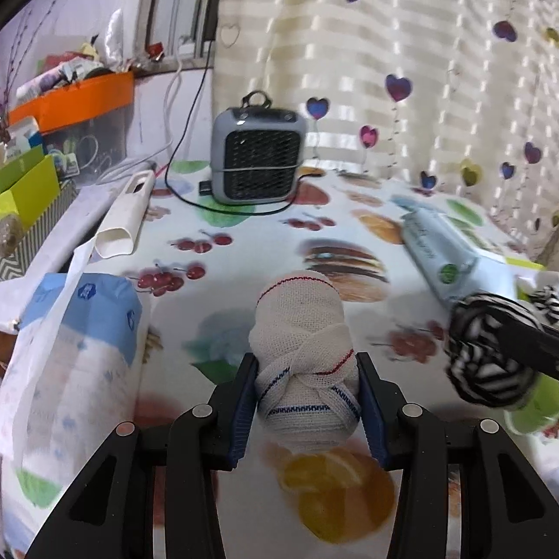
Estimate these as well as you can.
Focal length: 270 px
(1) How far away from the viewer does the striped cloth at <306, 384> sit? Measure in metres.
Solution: 0.093
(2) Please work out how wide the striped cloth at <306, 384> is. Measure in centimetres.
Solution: 3.8
